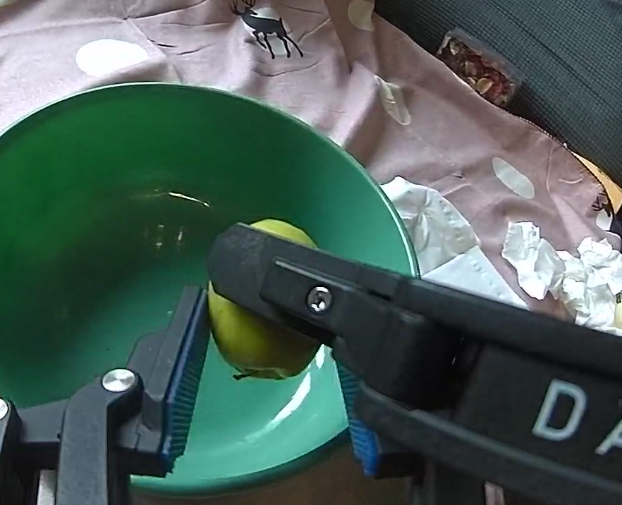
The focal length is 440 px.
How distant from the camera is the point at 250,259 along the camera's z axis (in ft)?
0.322

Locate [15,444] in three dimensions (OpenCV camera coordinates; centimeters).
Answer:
(-5.5, 3.9, 6.3)

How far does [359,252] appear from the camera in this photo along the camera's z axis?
0.725 ft

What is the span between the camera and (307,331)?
86 mm

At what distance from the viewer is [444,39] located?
51.4cm

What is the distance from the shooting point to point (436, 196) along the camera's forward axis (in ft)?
1.149

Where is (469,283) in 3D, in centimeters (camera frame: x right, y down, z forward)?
(12.2, 2.7, 32.0)

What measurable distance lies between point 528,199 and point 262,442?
1.367ft

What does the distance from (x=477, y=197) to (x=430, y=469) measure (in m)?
0.390

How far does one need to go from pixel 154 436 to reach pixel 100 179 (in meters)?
0.189

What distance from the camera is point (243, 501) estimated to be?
0.171m

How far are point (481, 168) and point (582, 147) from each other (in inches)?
7.52

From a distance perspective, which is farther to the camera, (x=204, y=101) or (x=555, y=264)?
(x=555, y=264)

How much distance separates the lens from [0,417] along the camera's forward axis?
0.206ft

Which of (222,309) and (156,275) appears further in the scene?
(156,275)

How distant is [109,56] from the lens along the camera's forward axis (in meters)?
0.329

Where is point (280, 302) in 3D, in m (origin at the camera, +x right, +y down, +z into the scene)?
(-0.006, 0.010, 0.085)

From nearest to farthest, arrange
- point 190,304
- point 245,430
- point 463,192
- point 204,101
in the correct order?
point 190,304 → point 245,430 → point 204,101 → point 463,192

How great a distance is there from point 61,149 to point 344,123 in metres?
0.262

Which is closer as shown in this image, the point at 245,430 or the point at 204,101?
the point at 245,430

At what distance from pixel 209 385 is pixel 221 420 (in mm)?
19

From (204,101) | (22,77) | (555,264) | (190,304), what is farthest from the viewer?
(555,264)

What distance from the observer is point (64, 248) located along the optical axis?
0.207m
